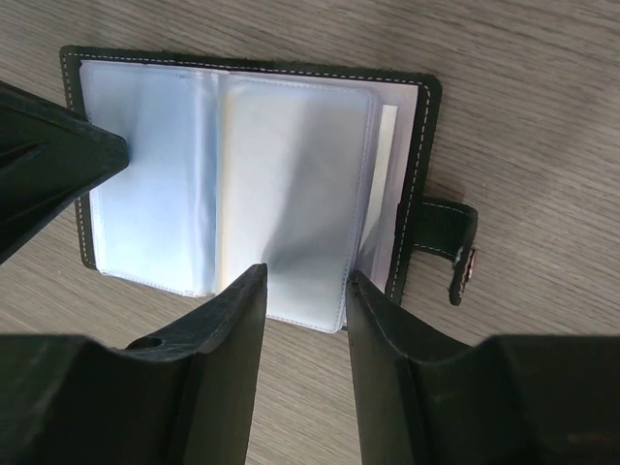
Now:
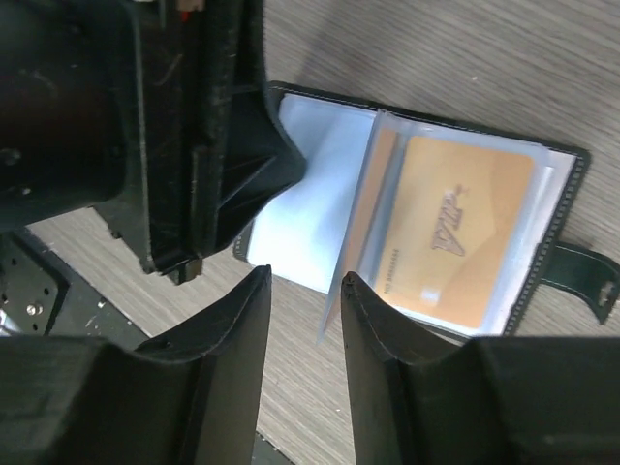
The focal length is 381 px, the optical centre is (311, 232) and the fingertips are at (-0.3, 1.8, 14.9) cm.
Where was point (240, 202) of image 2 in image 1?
[26, 207]
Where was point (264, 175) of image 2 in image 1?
[37, 168]
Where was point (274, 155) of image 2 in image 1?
[41, 143]
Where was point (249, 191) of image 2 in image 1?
[30, 191]
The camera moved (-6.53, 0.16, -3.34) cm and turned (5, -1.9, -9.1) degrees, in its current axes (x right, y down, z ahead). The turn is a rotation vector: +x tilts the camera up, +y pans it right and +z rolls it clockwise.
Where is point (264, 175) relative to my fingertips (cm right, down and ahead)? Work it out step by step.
Match in image 1: (37, 168)
Lens distortion: small
Corrected for the turn = (37, 168) rotated by (-5, 1.9, 9.1) degrees = (70, 163)
Disparity in x = 70 - 264 = -194 px
Pixels from centre = 70 - 311 = -241 px
Depth = (focal length * move right - pixels from centre * move ahead) / disparity = (381 * (-6.53) - (-241) * (-3.34)) / (-194) = (-2487.93 - 804.94) / (-194) = -3292.87 / (-194) = 17.0 cm
Right of the camera = (x - centre x) * depth / focal length = (264 - 311) * 17.0 / 381 = -2.1 cm
Down from the camera = (y - centre y) * depth / focal length = (175 - 232) * 17.0 / 381 = -2.5 cm
Offset = (right, down, depth) - fingertips = (-2.1, -2.5, 17.0) - (-0.3, 1.8, 14.9) = (-1.8, -4.3, 2.1) cm
If I closed now, would that point be between the fingertips? no
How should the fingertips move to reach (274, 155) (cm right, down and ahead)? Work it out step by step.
Match in image 1: (41, 143)
Lens distortion: small
Corrected for the turn = (41, 143) rotated by (-5, 1.9, 9.1) degrees = (79, 140)
Disparity in x = 79 - 274 = -195 px
Pixels from centre = 79 - 311 = -232 px
Depth = (focal length * move right - pixels from centre * move ahead) / disparity = (381 * (-6.53) - (-232) * (-3.34)) / (-195) = (-2487.93 - 774.88) / (-195) = -3262.81 / (-195) = 16.7 cm
Right of the camera = (x - centre x) * depth / focal length = (274 - 311) * 16.7 / 381 = -1.6 cm
Down from the camera = (y - centre y) * depth / focal length = (155 - 232) * 16.7 / 381 = -3.4 cm
Offset = (right, down, depth) - fingertips = (-1.6, -3.4, 16.7) - (-0.3, 1.8, 14.9) = (-1.3, -5.2, 1.8) cm
If I closed now, would that point be between the fingertips? no
